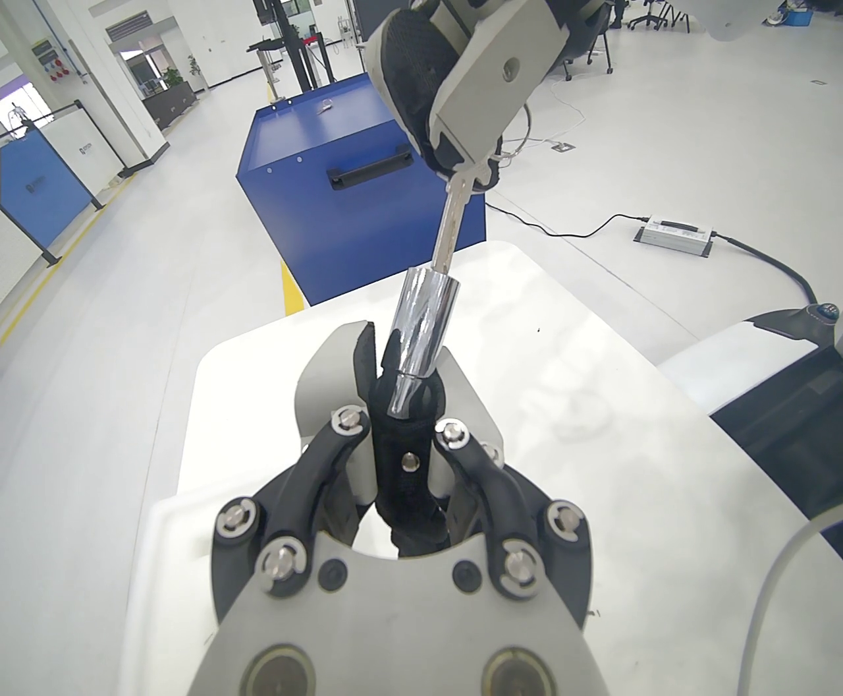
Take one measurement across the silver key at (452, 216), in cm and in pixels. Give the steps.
Actual size ≈ 3.6 cm
Edges: (439, 272), (463, 174)
Size in pixels = sqrt((463 - 439)^2 + (272 - 174)^2) = 101 px
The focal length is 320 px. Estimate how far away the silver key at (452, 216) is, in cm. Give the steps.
Depth = focal length * actual size / size in pixels = 320 * 3.6 / 101 = 11.4 cm
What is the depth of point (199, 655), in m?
0.245
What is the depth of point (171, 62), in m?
5.077
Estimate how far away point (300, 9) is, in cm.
413.1
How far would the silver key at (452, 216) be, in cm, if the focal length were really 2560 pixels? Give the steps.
Depth = focal length * actual size / size in pixels = 2560 * 3.6 / 101 = 91.2 cm
